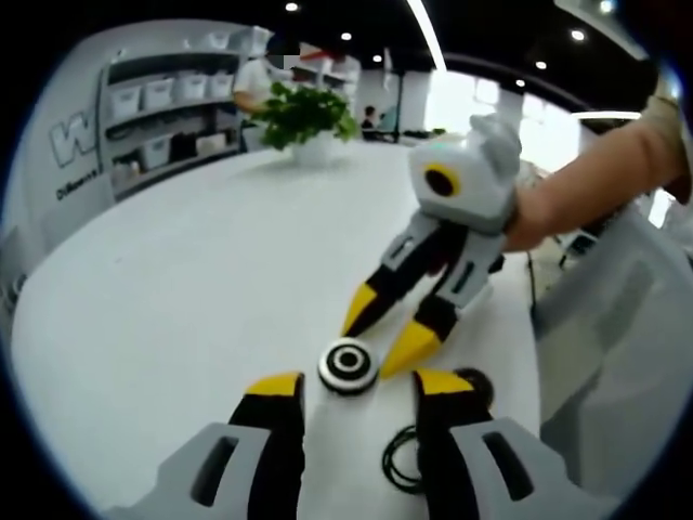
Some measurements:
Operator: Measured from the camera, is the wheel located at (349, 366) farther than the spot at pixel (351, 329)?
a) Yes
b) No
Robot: b) No
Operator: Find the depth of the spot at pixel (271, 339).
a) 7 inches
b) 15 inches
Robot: a) 7 inches
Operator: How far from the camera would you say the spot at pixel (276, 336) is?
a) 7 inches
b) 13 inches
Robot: a) 7 inches
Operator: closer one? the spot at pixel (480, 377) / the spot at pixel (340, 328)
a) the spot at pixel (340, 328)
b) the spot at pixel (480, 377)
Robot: b) the spot at pixel (480, 377)
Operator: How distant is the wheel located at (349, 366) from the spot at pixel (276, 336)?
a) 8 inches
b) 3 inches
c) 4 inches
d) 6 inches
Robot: b) 3 inches
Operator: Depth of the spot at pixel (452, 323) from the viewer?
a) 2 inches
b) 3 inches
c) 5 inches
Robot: c) 5 inches
